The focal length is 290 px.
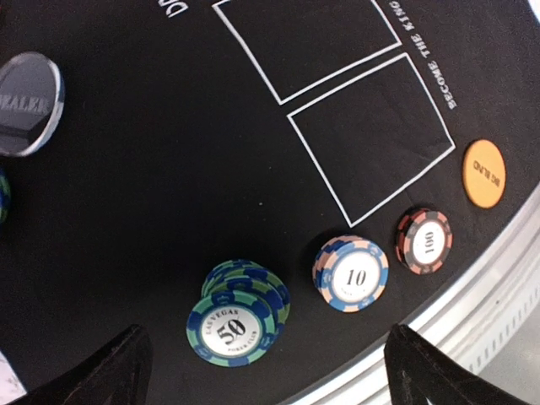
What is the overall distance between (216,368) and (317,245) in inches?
3.69

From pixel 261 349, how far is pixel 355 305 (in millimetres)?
57

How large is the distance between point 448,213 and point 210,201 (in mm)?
152

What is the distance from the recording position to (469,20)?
163mm

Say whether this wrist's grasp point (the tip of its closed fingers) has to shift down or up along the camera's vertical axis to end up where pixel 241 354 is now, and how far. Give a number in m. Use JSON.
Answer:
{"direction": "down", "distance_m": 0.018}

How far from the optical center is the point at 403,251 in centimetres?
15.3

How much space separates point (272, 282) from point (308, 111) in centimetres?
8.8

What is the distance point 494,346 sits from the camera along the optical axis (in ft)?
0.630

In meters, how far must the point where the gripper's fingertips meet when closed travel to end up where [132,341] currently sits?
0.048

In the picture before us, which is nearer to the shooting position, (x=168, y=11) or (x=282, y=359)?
(x=168, y=11)

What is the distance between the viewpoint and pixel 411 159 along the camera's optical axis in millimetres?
159

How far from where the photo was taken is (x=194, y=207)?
14.1 centimetres

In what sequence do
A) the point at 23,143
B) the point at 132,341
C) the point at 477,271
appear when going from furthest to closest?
1. the point at 477,271
2. the point at 23,143
3. the point at 132,341

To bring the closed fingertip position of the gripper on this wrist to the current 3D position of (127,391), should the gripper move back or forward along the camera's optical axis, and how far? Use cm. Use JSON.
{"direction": "back", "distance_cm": 1.8}

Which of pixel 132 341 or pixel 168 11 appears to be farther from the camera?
pixel 168 11

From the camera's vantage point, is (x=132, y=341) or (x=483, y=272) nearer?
(x=132, y=341)

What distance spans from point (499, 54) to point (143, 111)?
0.278 metres

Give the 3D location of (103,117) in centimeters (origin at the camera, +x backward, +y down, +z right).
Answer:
(-12.9, -4.2, -8.6)

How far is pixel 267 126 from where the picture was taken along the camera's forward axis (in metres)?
0.144

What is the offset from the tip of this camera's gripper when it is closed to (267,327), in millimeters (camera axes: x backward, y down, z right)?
(-21, 4, 0)

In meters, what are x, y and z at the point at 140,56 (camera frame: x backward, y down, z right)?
(-0.130, -0.075, -0.068)

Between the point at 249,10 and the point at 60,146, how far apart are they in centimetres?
12.8

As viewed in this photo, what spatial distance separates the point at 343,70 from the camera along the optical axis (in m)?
0.148

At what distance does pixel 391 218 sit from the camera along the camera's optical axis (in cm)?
16.0

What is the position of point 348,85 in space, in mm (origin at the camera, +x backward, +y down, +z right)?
(-149, -64, 45)

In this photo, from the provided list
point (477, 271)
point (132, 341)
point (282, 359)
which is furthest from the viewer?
point (477, 271)

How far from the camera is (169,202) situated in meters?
0.138
